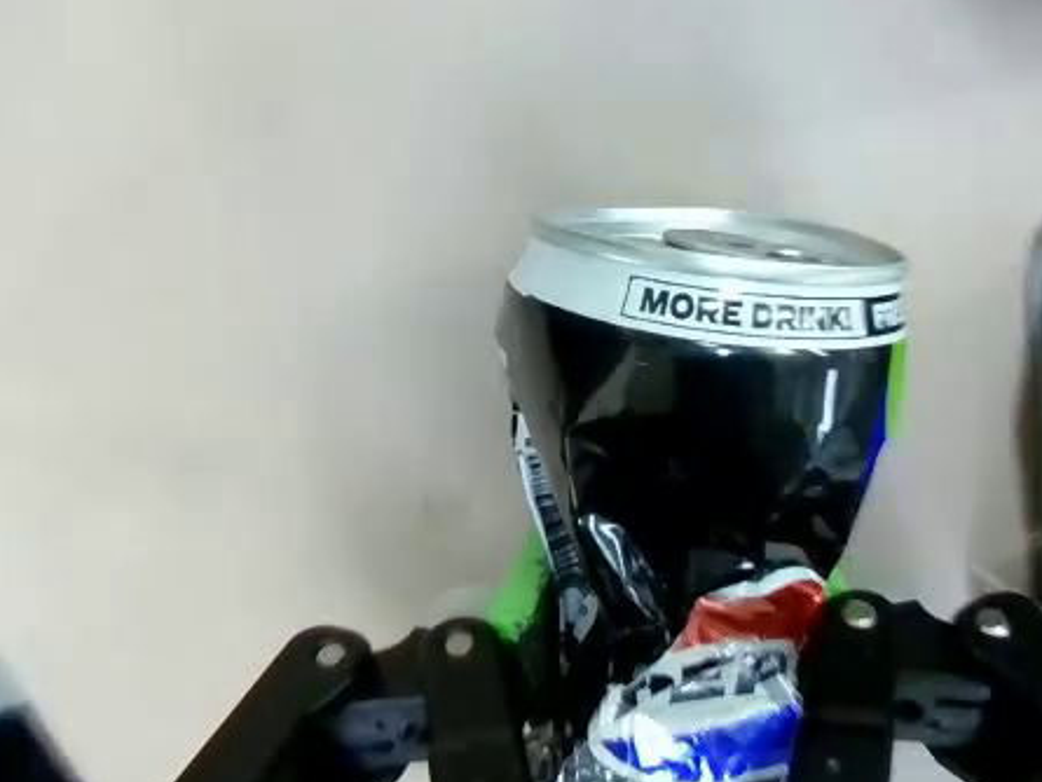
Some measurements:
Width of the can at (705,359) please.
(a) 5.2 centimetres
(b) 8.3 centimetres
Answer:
a
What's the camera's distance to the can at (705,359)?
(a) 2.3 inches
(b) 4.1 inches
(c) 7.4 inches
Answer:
b
